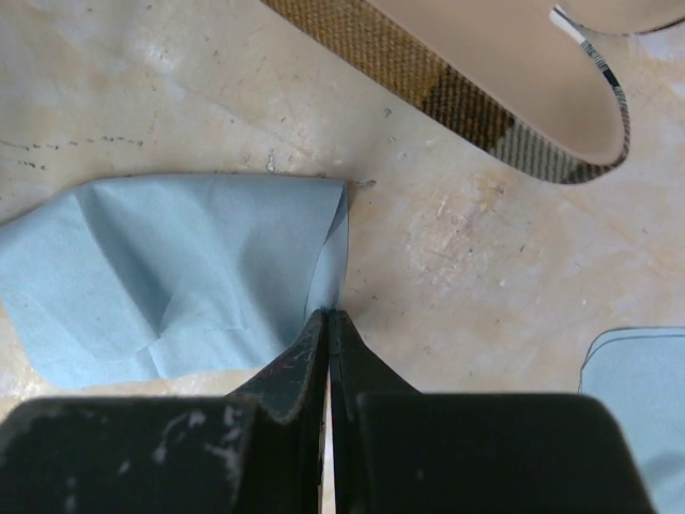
Question: Work out which of point (x=505, y=192) and point (x=409, y=363) is closer to the camera.
Answer: point (x=505, y=192)

Question: What's the distance from my viewpoint to the blue cloth near (x=182, y=267), in centimetres? Leave out the unit.
Answer: 14.6

Question: For the log: distance between the blue cloth near (x=182, y=267) and point (x=345, y=246), in centimetres? Leave out the unit.
Answer: 5.7

Question: Can you tell if point (x=666, y=185) is more than 10 cm away from the camera? True or false?
Answer: true

Question: Let me know the depth of point (x=283, y=360). In centimetres, please. Leave out the unit.
Answer: 9.6

